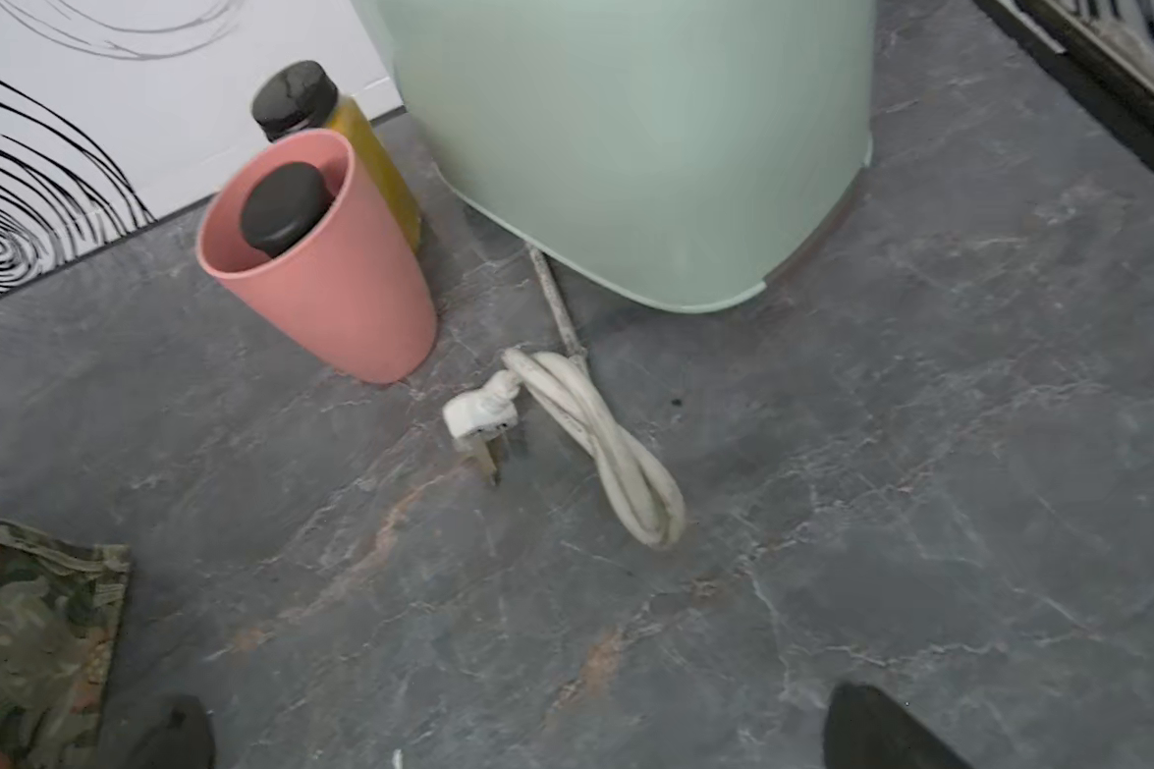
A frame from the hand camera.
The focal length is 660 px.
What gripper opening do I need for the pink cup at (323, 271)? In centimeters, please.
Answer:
About 7.0 cm.
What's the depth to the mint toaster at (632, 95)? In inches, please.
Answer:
About 8.2 in.
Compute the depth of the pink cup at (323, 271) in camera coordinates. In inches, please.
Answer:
About 10.5 in.
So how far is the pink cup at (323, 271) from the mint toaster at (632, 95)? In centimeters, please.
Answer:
About 13.7 cm.
